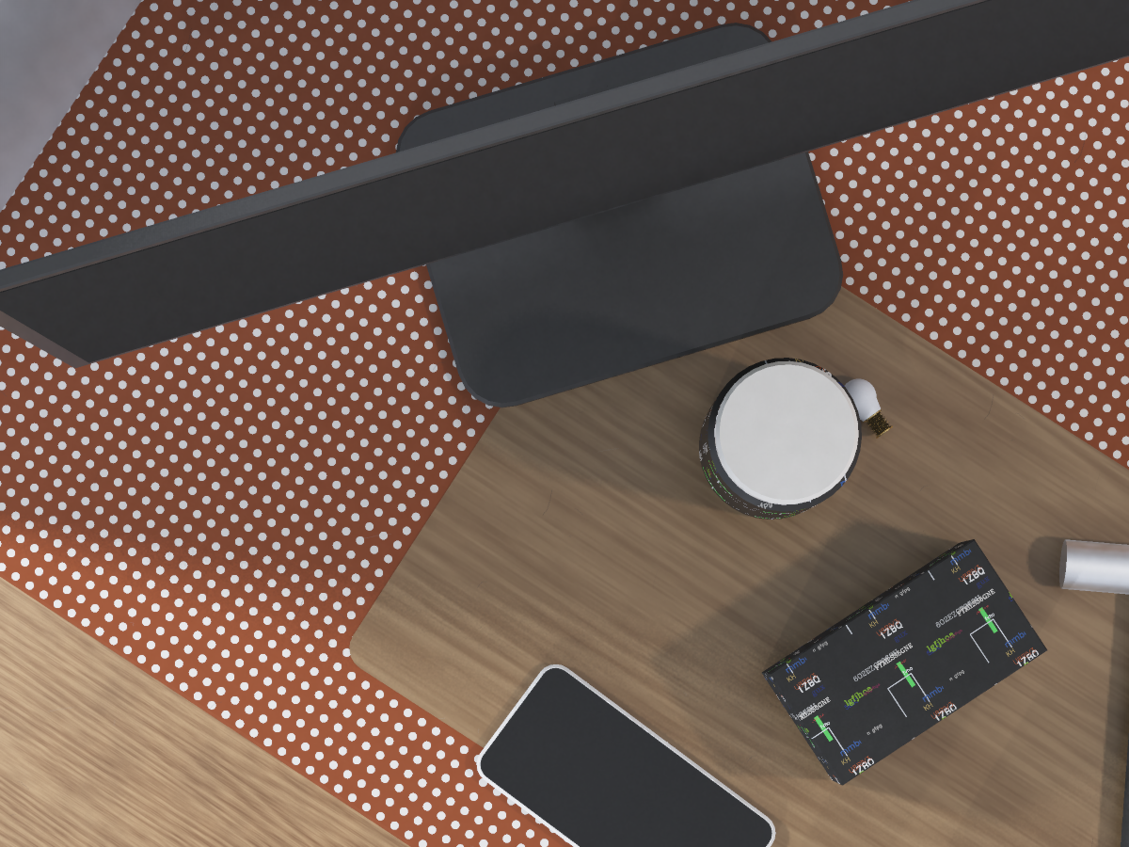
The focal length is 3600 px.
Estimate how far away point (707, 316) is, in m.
1.981
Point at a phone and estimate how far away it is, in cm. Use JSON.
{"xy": [610, 775], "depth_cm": 196.8}
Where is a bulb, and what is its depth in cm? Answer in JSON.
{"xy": [867, 406], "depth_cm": 197.1}
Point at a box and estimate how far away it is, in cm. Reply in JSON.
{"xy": [904, 662], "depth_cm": 190.5}
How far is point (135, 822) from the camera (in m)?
2.721
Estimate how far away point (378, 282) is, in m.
1.993
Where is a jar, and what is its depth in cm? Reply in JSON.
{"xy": [780, 439], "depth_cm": 183.9}
